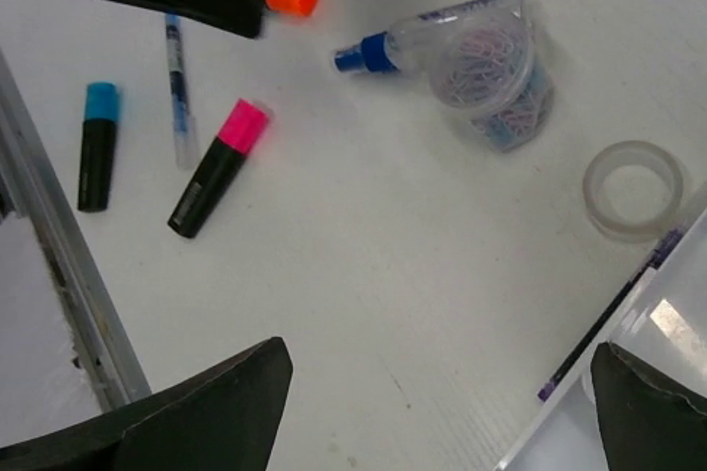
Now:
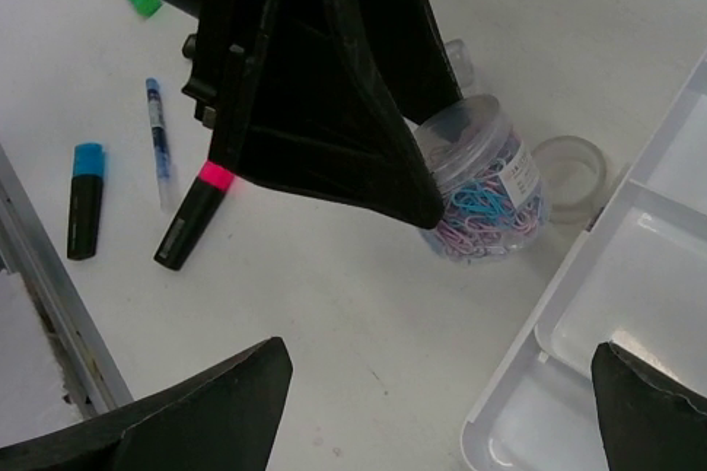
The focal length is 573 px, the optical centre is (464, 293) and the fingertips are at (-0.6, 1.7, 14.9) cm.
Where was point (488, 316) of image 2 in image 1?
[529, 337]
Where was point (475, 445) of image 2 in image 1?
out of view
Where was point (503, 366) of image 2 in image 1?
[546, 409]
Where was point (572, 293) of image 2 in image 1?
[629, 331]
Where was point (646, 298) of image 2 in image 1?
out of view
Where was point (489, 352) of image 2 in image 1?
[526, 379]
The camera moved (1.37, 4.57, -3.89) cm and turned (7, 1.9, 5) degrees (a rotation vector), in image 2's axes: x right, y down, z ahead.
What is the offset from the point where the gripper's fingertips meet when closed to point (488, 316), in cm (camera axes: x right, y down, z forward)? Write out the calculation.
In image 1: (529, 337)
Lens distortion: small
With the camera's turn undone = (529, 337) rotated by (-7, -1.9, -5) degrees = (517, 403)
Shift in y = 403 − 316 = 87 px
Pixels from centre = 403 − 293 = 110 px
Depth = (focal length × move down − pixels from centre × move ahead) / shift = (573 × 4.57 − 110 × (-3.89)) / 87 = (2618.61 − (-427.9)) / 87 = 3046.51 / 87 = 35.0 cm
Right of the camera = (x − centre x) × depth / focal length = (488 − 464) × 35.0 / 573 = 1.5 cm
Down from the camera = (y − centre y) × depth / focal length = (316 − 293) × 35.0 / 573 = 1.4 cm
Offset = (right, down, depth) − fingertips = (1.5, 1.4, 35.0) − (-0.6, 1.7, 14.9) = (2.1, -0.3, 20.1) cm
Between the fingers? no
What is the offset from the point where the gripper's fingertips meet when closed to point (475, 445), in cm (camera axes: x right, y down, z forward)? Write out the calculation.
In image 1: out of view, so can't triangulate
Depth ≈ 30.8 cm
Right of the camera = (x − centre x) × depth / focal length = (475 − 464) × 30.8 / 573 = 0.6 cm
Down from the camera = (y − centre y) × depth / focal length = (445 − 293) × 30.8 / 573 = 8.2 cm
Offset = (right, down, depth) − fingertips = (0.6, 8.2, 30.8) − (-0.6, 1.7, 14.9) = (1.2, 6.5, 15.9) cm
Between the fingers? no
